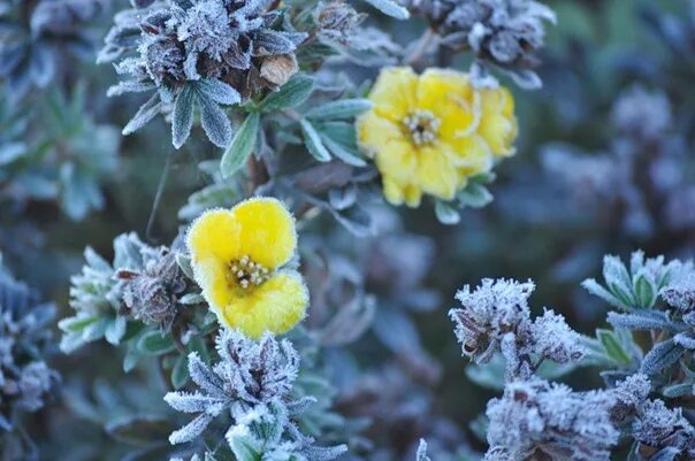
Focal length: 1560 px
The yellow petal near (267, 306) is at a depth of 31 cm.
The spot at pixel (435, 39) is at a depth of 36 cm.
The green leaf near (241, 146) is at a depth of 32 cm.
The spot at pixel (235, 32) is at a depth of 31 cm.
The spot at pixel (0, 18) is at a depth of 40 cm.
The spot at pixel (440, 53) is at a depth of 36 cm.
